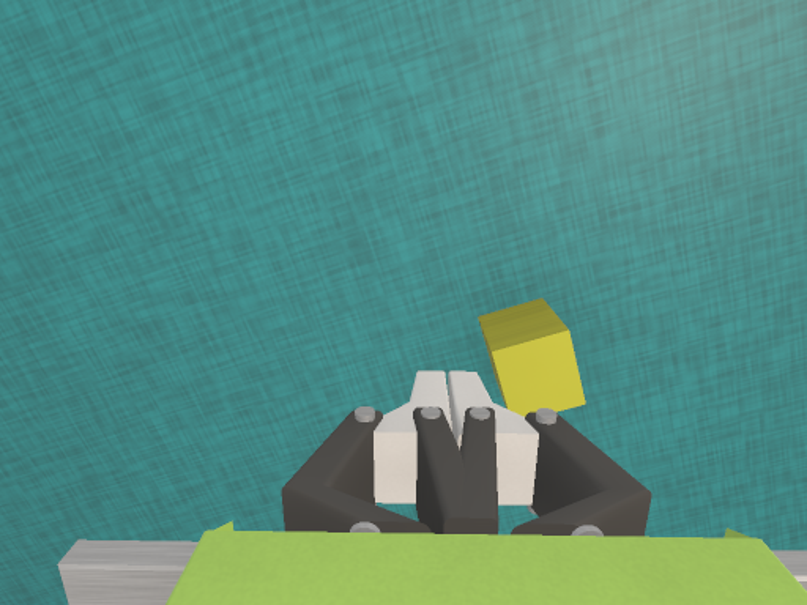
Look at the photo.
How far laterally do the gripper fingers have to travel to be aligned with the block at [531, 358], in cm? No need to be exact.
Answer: Right: 3 centimeters.
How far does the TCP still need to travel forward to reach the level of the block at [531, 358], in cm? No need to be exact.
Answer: Roughly 2 centimeters.
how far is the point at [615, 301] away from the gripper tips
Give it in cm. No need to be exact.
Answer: Roughly 9 centimeters.
